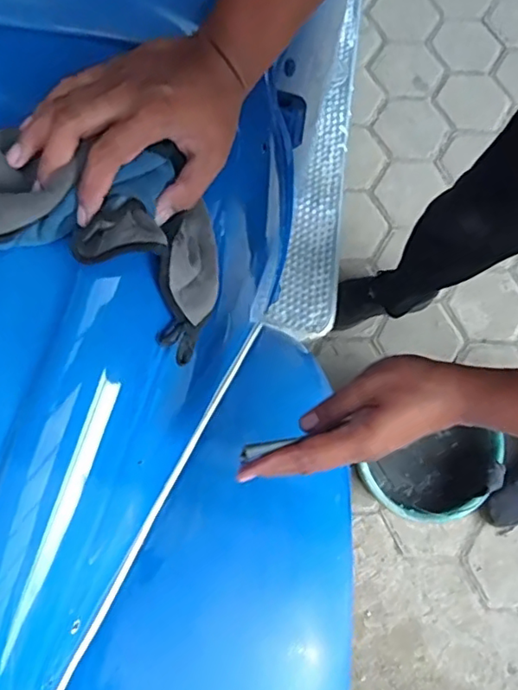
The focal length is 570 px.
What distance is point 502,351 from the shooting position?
1352 millimetres

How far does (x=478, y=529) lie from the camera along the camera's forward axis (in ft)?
3.973

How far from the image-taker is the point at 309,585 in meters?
0.635

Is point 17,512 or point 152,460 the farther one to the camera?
point 152,460

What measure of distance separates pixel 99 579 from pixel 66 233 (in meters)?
0.321

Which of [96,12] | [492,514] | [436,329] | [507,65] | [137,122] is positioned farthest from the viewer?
[507,65]

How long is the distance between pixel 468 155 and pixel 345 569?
47.79 inches

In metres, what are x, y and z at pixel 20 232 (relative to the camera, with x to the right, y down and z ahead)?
(-0.189, -0.088, 0.474)

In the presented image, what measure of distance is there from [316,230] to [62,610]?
0.936 metres

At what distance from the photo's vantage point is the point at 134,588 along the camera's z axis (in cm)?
56.2

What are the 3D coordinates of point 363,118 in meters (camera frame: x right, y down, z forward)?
(0.284, -0.602, 1.567)

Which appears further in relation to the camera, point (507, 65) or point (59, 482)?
point (507, 65)

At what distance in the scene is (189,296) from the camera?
1.741 feet

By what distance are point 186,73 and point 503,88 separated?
55.24 inches

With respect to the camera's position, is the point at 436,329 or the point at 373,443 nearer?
the point at 373,443

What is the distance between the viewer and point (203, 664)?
55.4cm

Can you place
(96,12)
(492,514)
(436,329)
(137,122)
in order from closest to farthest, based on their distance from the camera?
(137,122)
(96,12)
(492,514)
(436,329)

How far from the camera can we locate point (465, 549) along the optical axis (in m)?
1.203

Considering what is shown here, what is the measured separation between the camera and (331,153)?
1.314m

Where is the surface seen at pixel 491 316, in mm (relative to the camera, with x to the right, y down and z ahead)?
(573, -69, 1382)

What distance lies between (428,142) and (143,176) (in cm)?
125.1

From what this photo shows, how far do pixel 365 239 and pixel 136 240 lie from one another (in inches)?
41.68

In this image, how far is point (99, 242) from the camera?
0.483m
